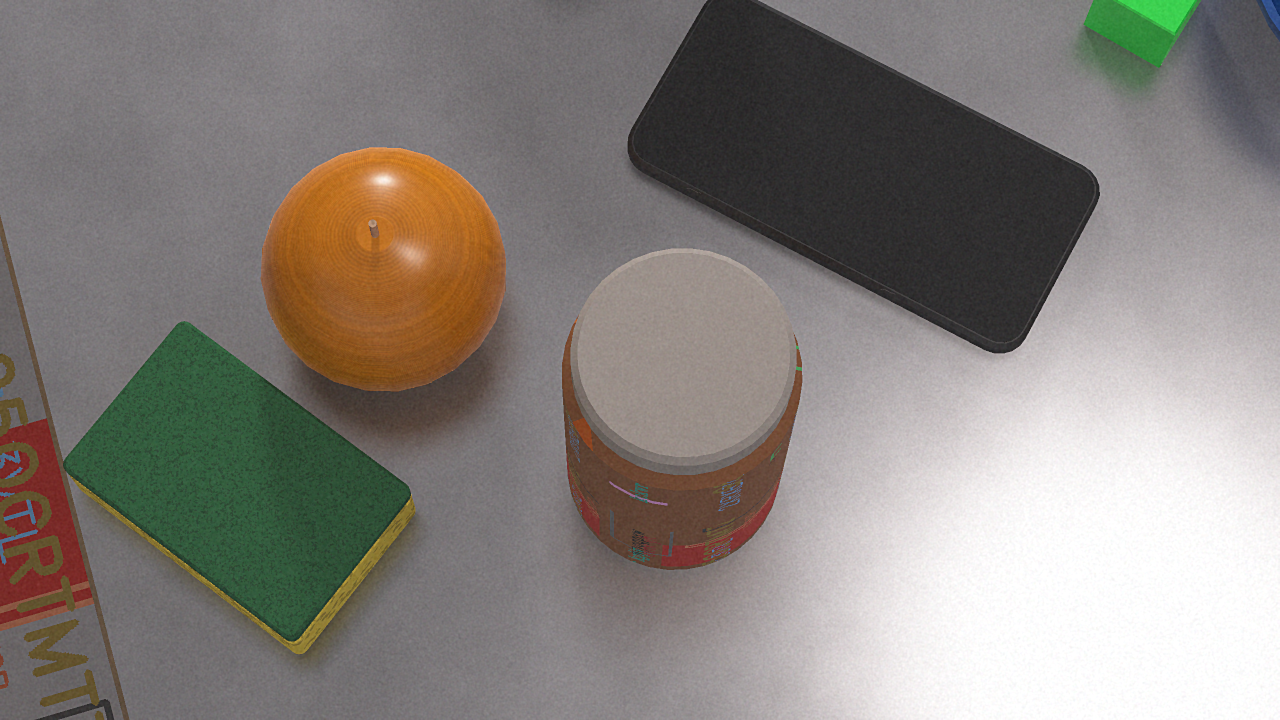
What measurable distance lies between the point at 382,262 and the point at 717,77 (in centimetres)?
15.0

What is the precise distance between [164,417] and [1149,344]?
1.057 ft

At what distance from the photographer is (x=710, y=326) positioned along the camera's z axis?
2.630 feet

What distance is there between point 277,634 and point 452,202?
5.74 inches

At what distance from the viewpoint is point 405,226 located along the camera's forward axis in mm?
877

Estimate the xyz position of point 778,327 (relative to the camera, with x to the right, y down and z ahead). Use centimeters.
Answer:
(3.9, -0.9, 80.2)

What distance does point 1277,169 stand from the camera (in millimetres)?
961

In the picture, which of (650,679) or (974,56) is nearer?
(650,679)

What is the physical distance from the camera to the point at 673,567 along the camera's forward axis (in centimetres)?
91.1

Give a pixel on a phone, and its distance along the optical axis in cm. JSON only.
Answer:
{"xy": [864, 171], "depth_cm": 95.0}

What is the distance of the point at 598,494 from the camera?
2.808 ft

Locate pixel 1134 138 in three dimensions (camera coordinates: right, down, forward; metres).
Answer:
(0.167, -0.075, 0.963)

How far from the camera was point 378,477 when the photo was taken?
89.8 cm

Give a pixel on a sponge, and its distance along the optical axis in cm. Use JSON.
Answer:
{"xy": [241, 486], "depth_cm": 89.7}

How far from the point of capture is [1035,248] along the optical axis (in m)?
0.943

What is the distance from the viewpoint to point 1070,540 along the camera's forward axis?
92.5 cm

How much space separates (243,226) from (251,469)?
96mm

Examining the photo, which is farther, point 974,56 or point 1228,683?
point 974,56

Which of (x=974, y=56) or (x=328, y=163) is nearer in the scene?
(x=328, y=163)
